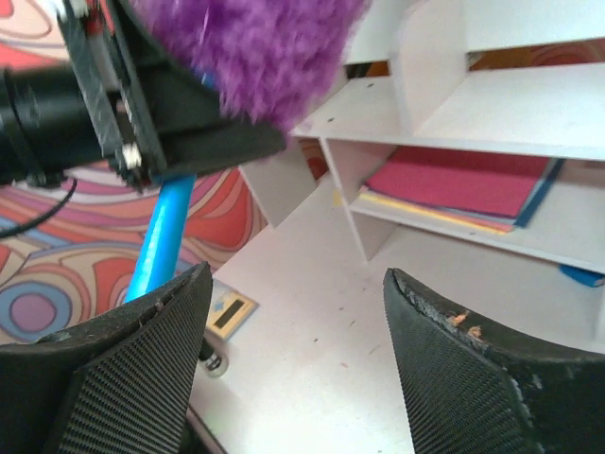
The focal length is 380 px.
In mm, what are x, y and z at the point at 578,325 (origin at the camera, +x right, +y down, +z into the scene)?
(321, 110, 430)

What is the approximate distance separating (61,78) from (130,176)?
58 millimetres

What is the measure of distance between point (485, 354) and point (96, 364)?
0.071 m

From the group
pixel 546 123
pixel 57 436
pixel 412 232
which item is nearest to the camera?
pixel 57 436

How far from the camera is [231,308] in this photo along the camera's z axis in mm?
638

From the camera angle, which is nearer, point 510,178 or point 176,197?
point 176,197

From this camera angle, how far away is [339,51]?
233mm

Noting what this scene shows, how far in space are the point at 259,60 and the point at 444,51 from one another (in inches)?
10.70

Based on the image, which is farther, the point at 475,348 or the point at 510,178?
the point at 510,178

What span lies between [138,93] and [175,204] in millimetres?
63

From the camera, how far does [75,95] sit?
0.189 meters

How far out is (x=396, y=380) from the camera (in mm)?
459

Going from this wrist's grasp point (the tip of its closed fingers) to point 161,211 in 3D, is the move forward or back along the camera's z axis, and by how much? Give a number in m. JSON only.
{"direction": "forward", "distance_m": 0.068}

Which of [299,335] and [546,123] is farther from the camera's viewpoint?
[299,335]

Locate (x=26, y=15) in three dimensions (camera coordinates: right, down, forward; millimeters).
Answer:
(-354, -277, 479)

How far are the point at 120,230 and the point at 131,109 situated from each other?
0.544m

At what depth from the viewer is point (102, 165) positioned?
625mm

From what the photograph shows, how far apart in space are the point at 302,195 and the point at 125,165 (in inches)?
25.58

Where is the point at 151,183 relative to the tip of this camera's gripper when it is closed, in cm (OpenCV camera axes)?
(-8.3, -4.4, 6.1)

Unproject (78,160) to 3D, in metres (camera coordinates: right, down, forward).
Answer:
(-0.123, -0.039, 0.206)

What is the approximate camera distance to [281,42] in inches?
8.29

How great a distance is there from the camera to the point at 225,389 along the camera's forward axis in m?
0.539

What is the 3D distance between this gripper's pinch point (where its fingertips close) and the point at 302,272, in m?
0.516

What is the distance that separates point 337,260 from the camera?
2.145 ft

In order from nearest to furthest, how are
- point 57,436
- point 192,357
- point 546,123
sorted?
point 57,436
point 192,357
point 546,123

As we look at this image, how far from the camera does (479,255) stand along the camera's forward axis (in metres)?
0.553

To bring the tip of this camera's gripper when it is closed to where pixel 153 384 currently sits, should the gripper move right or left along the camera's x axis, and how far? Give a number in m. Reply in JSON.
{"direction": "left", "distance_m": 0.035}
